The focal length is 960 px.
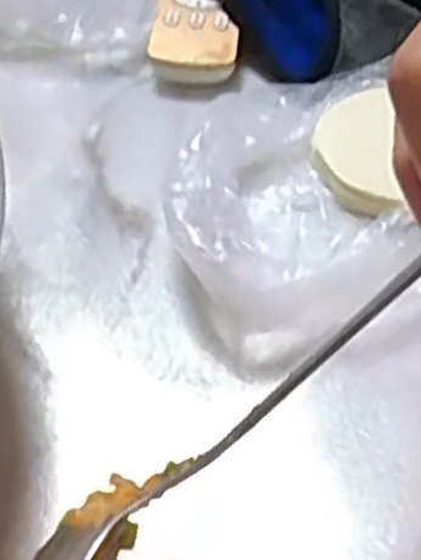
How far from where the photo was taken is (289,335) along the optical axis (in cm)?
39.7

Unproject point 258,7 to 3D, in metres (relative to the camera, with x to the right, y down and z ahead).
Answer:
(0.026, -0.144, 0.505)

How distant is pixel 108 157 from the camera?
47.1 cm

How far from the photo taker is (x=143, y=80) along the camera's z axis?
509mm

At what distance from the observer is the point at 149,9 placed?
510 mm

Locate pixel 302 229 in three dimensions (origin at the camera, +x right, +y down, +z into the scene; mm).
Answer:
(42, -23, 430)

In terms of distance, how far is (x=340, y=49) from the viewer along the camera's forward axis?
492mm

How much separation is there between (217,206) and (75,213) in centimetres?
8.2

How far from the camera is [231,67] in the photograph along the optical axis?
1.614ft

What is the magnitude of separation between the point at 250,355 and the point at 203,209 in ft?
0.207

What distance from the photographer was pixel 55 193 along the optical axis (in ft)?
1.486

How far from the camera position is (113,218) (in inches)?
17.52

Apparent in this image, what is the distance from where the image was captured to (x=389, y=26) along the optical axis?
50.1 cm

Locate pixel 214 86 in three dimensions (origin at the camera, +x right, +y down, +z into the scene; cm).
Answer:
(0.3, -10.2, 50.5)
